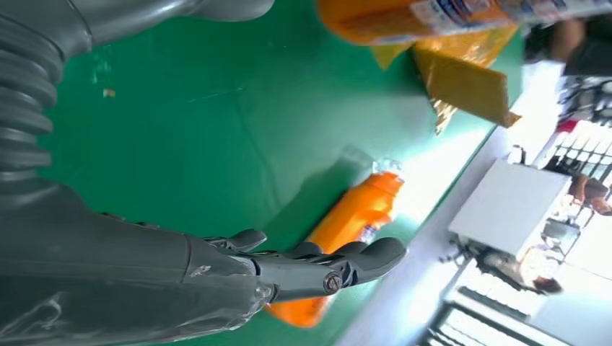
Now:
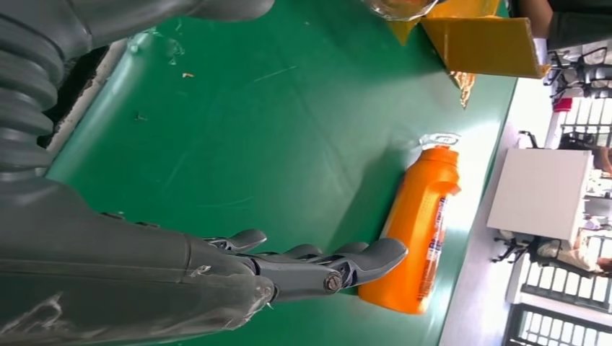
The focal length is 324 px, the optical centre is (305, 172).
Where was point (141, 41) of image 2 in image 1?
hidden
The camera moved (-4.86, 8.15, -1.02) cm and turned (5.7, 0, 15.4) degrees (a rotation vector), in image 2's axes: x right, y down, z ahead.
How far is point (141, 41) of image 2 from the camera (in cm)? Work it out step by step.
In image 1: hidden, so can't triangulate
Estimated depth ≈ 20.1 cm
